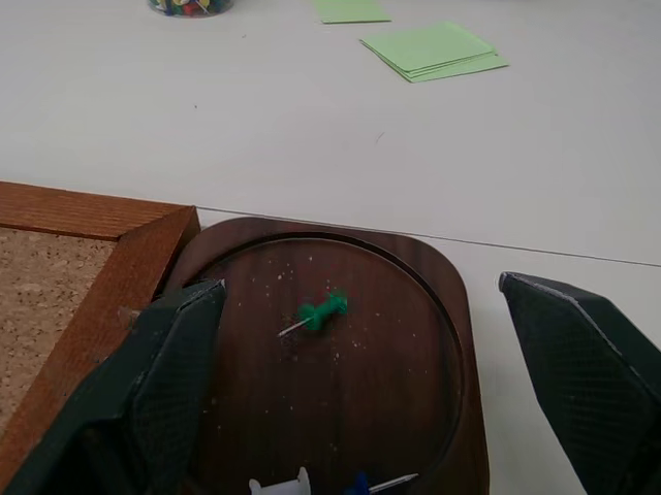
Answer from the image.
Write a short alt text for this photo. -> A robot gripper hovers over a dark wooden tray holding a few pushpins on a white table.
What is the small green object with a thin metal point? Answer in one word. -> pushpin
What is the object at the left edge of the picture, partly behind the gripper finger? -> a wood-framed cork board
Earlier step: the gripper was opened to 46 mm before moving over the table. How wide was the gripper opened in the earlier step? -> 46 mm
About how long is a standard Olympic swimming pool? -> An Olympic swimming pool is 50 metres long.
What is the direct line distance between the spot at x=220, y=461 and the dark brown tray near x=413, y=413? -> 50 millimeters
